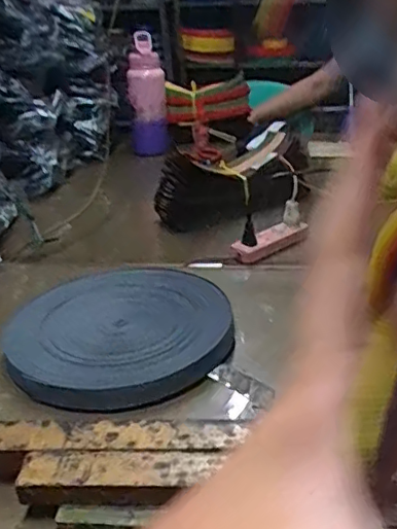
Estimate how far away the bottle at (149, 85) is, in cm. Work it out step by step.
Endpoints: (143, 30), (149, 156)
Physical span: about 29.2 cm
Apparent span = sqrt((149 - 143)^2 + (156 - 30)^2) = 126 px
Focal length: about 600 px
Depth = focal length * physical span / apparent span = 600 * 29.2 / 126 = 139.0 cm
